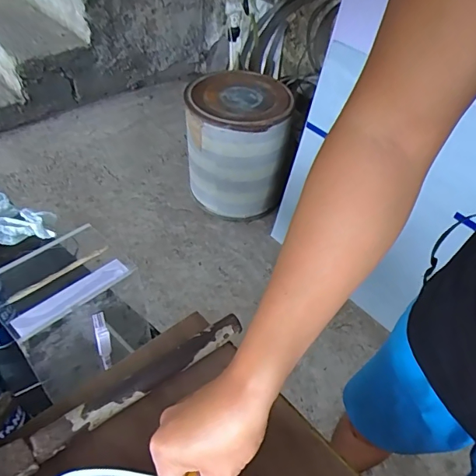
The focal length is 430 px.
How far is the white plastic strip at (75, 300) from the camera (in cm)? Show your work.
Endpoints: (15, 332), (126, 266)
Actual size ≈ 15.7 cm
Apparent size = √((126 − 15)² + (332 − 266)²) = 129 px
Depth = focal length × actual size ÷ apparent size = 430 × 15.7 ÷ 129 = 52.3 cm
